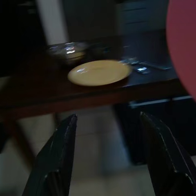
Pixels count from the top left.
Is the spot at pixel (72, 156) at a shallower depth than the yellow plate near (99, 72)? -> yes
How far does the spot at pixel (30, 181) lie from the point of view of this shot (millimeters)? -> Roughly 63 mm from the viewpoint.
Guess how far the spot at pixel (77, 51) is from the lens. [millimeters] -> About 658 mm from the camera.
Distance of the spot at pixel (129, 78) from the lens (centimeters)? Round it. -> 53 cm.
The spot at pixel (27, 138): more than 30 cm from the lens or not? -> yes
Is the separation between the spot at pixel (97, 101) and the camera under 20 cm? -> no
